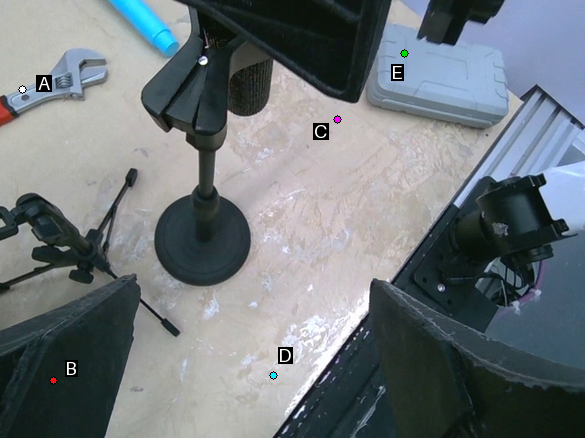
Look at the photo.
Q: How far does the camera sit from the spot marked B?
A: 8.4 centimeters.
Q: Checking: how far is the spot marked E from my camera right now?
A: The depth is 54.8 centimeters.
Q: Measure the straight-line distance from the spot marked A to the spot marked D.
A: About 45.7 centimeters, straight-line.
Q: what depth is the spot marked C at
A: Depth: 54.8 centimeters.
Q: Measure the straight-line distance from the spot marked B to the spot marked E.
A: Around 57.3 centimeters.
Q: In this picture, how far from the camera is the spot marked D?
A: 42.9 centimeters or so.
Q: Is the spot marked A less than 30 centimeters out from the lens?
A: no
